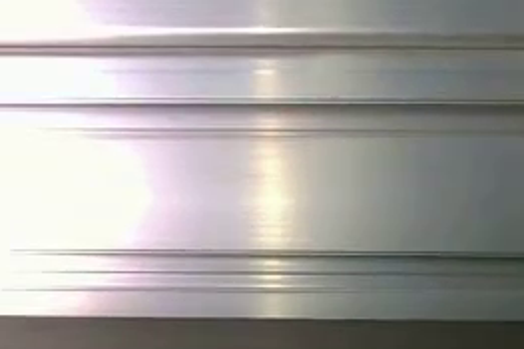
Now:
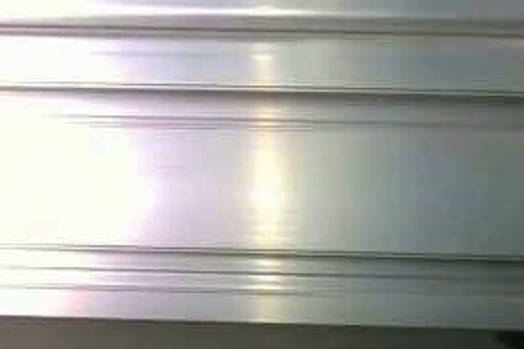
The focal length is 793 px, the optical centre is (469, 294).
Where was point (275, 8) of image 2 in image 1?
[280, 27]
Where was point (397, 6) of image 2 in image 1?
[403, 24]
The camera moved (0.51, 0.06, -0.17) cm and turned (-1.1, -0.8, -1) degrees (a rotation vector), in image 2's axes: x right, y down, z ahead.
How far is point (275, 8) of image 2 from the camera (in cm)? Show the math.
Match in image 1: (280, 27)
Lens distortion: small
With the camera's turn undone = (280, 27) rotated by (1.1, 0.8, 1) degrees = (295, 8)
Disparity in x = 295 − 275 = 20 px
Pixels from centre = 295 − 469 = -174 px
Depth = (focal length × move right − pixels from centre × move ahead) / disparity = (793 × 0.51 − (-174) × (-0.17)) / 20 = (404.43 − 29.58) / 20 = 374.85 / 20 = 18.7 cm
